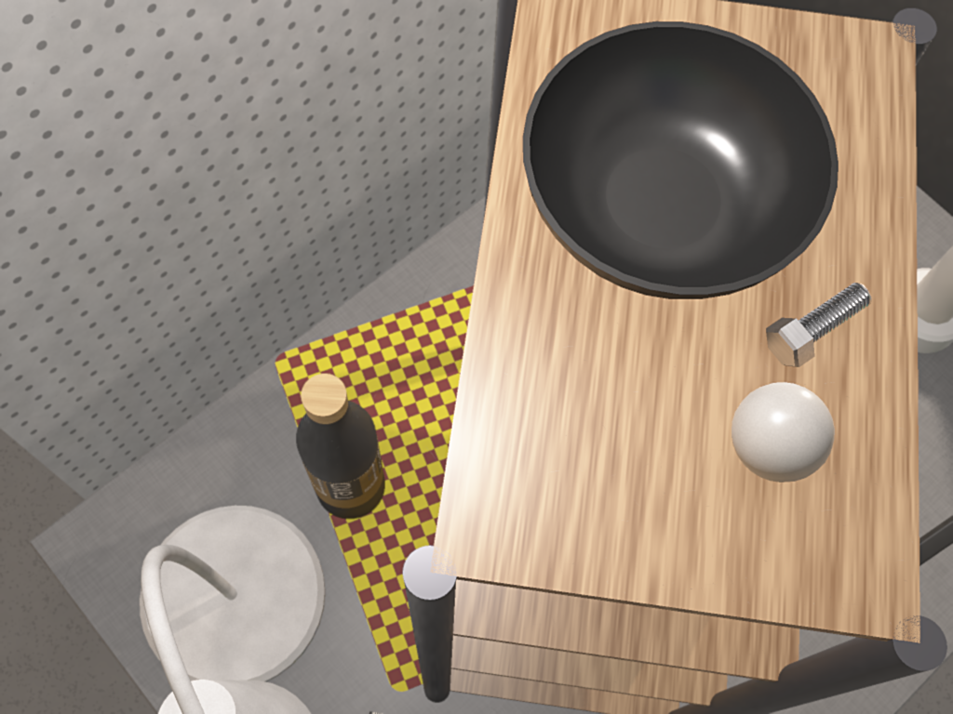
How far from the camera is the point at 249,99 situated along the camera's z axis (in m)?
1.320

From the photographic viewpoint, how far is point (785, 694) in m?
0.583

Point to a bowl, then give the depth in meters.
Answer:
(679, 160), 0.512 meters

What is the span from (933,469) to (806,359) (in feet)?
1.925

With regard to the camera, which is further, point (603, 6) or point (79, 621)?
point (79, 621)

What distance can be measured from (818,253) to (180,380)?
4.560 ft

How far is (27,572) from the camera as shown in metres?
1.799

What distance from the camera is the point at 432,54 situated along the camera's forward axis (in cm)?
153.8

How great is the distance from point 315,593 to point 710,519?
52.7cm

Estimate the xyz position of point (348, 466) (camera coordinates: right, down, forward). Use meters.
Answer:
(-0.094, 0.080, 0.821)

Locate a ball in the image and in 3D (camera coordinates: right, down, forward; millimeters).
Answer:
[783,432], at (117, 29, 429)

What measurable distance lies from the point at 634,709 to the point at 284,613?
0.291m

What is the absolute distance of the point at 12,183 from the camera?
1141 mm

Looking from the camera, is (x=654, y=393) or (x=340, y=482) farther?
(x=340, y=482)

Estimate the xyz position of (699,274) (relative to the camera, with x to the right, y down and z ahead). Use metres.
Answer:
(0.096, -0.036, 0.485)

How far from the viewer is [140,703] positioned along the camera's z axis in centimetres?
173.0

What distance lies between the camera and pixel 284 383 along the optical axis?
39.28 inches

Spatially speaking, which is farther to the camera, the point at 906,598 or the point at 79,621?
the point at 79,621

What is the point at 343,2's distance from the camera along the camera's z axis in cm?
130.6
